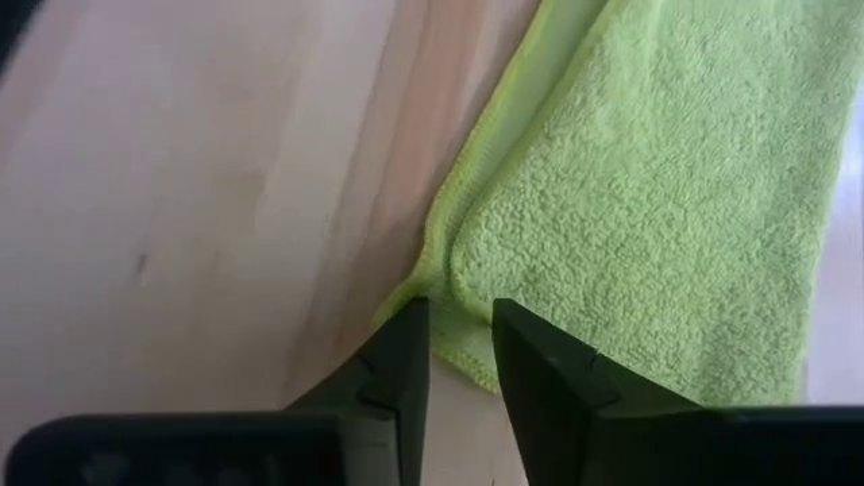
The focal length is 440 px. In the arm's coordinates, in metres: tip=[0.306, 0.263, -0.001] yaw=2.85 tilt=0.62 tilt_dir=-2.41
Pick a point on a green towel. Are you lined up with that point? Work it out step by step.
Green towel: at (628, 213)
Where the gripper would land, going straight down: (470, 314)
Error right in the image: about 0.053 m
Error up in the image: about 0.031 m
Image right, in the arm's axes = (cos(yaw), sin(yaw)) = (cos(2.85), sin(2.85)) = (-0.958, 0.287)
Image up, in the arm's axes = (-sin(yaw), cos(yaw)) = (-0.287, -0.958)
Move = error right * image right + error up * image up = 0.053 * (-0.958, 0.287) + 0.031 * (-0.287, -0.958) = (-0.060, -0.014) m
Target = tip + move = (0.306, 0.263) + (-0.060, -0.014) = (0.246, 0.249) m
Distance to move = sqrt((-0.060)^2 + (-0.014)^2) = 0.062 m
Lined up (within 0.02 m)? 0.062 >= 0.02, so no
